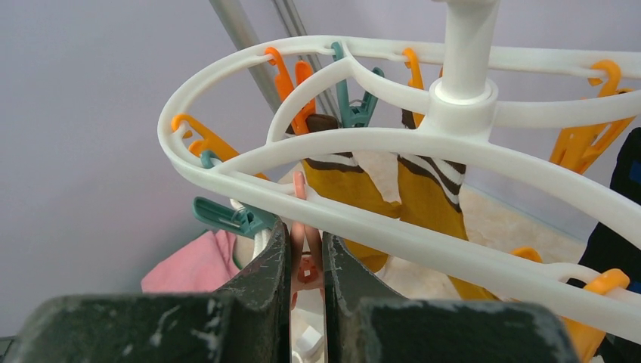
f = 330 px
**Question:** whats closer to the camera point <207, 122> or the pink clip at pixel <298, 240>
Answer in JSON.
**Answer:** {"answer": "pink clip at pixel <298, 240>"}

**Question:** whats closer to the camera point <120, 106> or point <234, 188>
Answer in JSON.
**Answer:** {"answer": "point <234, 188>"}

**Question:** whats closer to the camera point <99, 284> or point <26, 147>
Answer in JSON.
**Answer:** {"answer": "point <26, 147>"}

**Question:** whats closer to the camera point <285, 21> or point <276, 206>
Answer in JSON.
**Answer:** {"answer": "point <276, 206>"}

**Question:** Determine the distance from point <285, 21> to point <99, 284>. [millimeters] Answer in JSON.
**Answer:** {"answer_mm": 716}

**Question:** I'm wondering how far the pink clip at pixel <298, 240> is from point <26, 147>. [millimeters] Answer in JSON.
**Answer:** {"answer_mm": 657}

